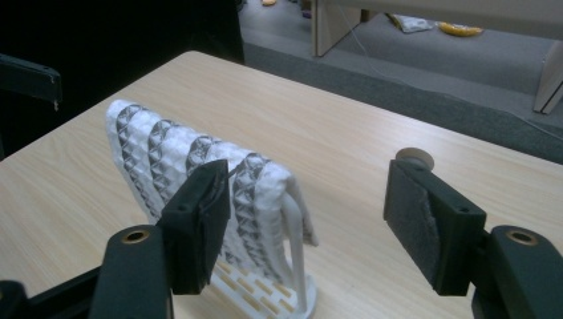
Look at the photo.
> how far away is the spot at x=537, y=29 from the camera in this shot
approximately 1132 mm
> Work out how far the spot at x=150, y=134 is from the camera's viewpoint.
approximately 171 mm
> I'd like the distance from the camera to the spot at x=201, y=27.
approximately 1452 mm
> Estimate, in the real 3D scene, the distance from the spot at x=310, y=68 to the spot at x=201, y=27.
approximately 640 mm
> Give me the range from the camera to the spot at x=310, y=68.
approximately 1701 mm
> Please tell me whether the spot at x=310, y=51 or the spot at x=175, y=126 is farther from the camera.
the spot at x=310, y=51
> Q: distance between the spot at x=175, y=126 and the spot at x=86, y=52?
approximately 1175 mm
